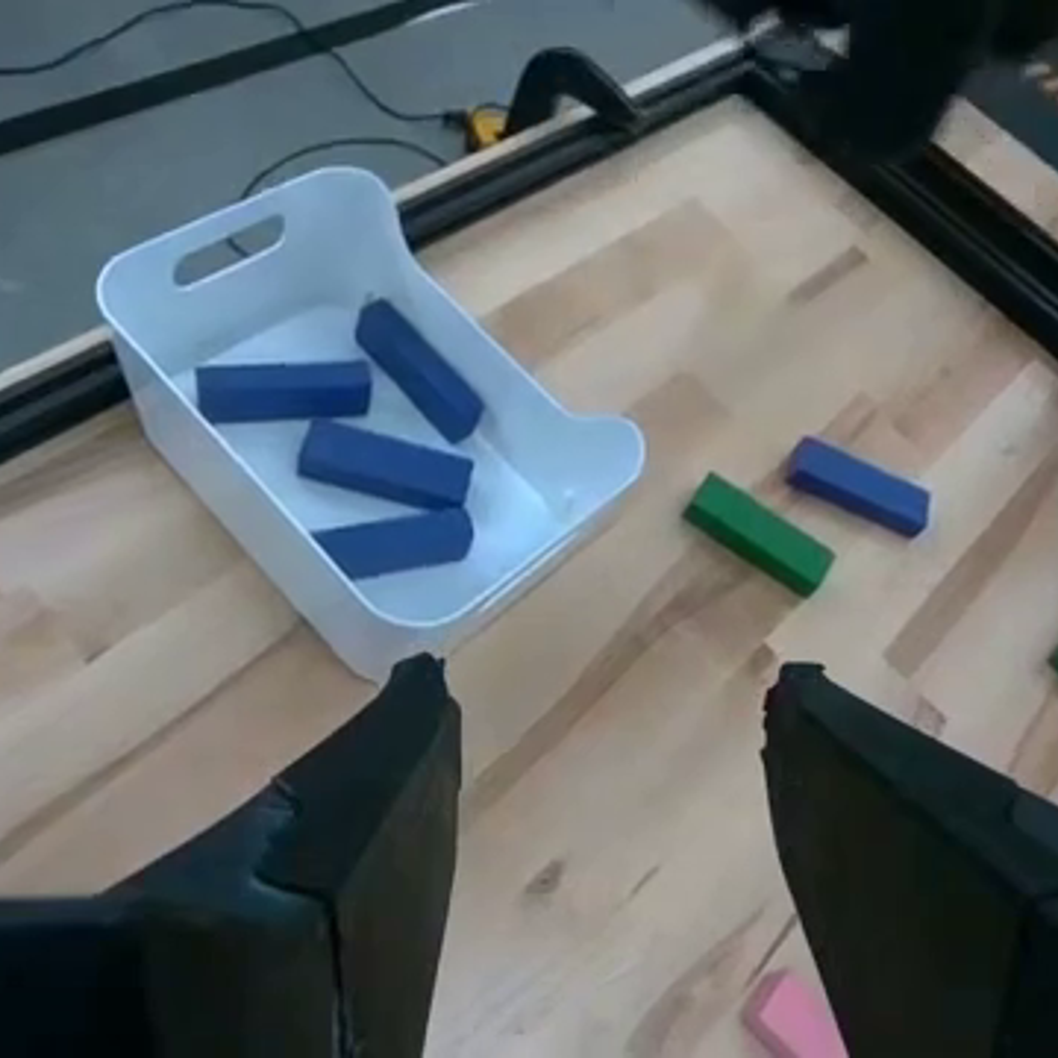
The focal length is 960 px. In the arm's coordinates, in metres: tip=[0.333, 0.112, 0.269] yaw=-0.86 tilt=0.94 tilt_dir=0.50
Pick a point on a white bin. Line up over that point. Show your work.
White bin: pixel (268, 312)
Spot straight below the gripper: (351, 991)
Gap right in the picture ~ -0.067 m
Gap up in the picture ~ 0.284 m
Picture right, in the arm's axes = (cos(yaw), sin(yaw)) = (cos(-0.86), sin(-0.86)) = (0.652, -0.758)
Picture up, in the arm's axes = (-sin(yaw), cos(yaw)) = (0.758, 0.652)
Move = gap right * picture right + gap up * picture up = -0.067 * (0.652, -0.758) + 0.284 * (0.758, 0.652) = (0.172, 0.236) m
Goal = tip + move = (0.333, 0.112) + (0.172, 0.236) = (0.505, 0.348) m
Length of the move = sqrt(0.172**2 + 0.236**2) = 0.292 m
Lined up to begin with (within 0.02 m)? 0.292 >= 0.02, so no
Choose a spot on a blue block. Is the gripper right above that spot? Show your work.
Blue block: pixel (439, 392)
Spot straight below the gripper: (351, 991)
Gap right in the picture ~ 0.014 m
Gap up in the picture ~ 0.248 m
Picture right, in the arm's axes = (cos(yaw), sin(yaw)) = (cos(-0.86), sin(-0.86)) = (0.652, -0.758)
Picture up, in the arm's axes = (-sin(yaw), cos(yaw)) = (0.758, 0.652)
Move = gap right * picture right + gap up * picture up = 0.014 * (0.652, -0.758) + 0.248 * (0.758, 0.652) = (0.197, 0.151) m
Goal = tip + move = (0.333, 0.112) + (0.197, 0.151) = (0.530, 0.263) m
Length of the move = sqrt(0.197**2 + 0.151**2) = 0.248 m
Lined up (within 0.02 m)? 0.248 >= 0.02, so no
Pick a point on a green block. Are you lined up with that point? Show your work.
Green block: pixel (727, 512)
Spot straight below the gripper: (351, 991)
Gap right in the picture ~ 0.158 m
Gap up in the picture ~ 0.213 m
Picture right, in the arm's axes = (cos(yaw), sin(yaw)) = (cos(-0.86), sin(-0.86)) = (0.652, -0.758)
Picture up, in the arm's axes = (-sin(yaw), cos(yaw)) = (0.758, 0.652)
Move = gap right * picture right + gap up * picture up = 0.158 * (0.652, -0.758) + 0.213 * (0.758, 0.652) = (0.264, 0.019) m
Goal = tip + move = (0.333, 0.112) + (0.264, 0.019) = (0.597, 0.131) m
Length of the move = sqrt(0.264**2 + 0.019**2) = 0.265 m
Lined up (within 0.02 m)? 0.265 >= 0.02, so no
